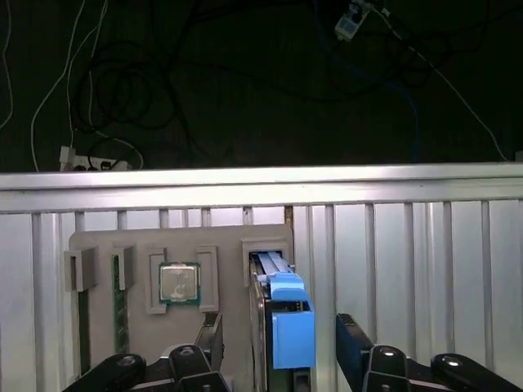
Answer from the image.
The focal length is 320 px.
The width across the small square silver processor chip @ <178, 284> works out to 4 cm.
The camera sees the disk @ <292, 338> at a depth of 15 cm.
